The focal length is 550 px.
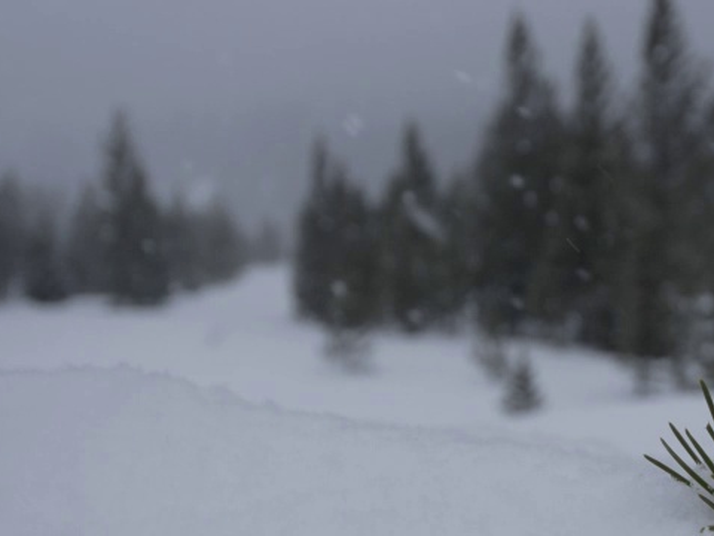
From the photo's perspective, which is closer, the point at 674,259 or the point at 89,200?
the point at 674,259

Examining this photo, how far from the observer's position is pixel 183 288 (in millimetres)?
52582

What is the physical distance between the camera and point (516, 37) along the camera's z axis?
2610cm

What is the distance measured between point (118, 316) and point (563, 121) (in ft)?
89.1

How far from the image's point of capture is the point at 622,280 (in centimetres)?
1859

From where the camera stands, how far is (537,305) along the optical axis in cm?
2314

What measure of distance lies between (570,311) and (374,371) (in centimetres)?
920

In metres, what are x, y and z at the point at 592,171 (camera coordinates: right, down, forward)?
(10.18, -4.14, 23.40)

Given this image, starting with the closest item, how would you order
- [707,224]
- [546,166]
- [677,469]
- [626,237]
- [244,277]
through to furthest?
[677,469], [707,224], [626,237], [546,166], [244,277]

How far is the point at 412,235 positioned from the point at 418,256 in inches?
49.8

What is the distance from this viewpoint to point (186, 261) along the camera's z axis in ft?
181

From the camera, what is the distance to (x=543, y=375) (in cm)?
1853

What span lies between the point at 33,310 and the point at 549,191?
3178cm

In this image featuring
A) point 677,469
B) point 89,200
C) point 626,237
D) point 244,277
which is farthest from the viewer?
point 244,277

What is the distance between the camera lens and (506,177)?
25739mm

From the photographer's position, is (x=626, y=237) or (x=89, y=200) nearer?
(x=626, y=237)

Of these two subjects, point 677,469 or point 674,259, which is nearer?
point 677,469

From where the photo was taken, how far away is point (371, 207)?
3455cm

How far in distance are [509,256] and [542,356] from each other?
19.3ft

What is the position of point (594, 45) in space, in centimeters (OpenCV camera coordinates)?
(1035, -969, 2364)

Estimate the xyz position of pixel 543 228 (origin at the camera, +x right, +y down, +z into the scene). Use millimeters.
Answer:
(8736, -1840, 25416)

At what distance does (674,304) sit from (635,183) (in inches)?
226

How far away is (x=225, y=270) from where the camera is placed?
65659 mm
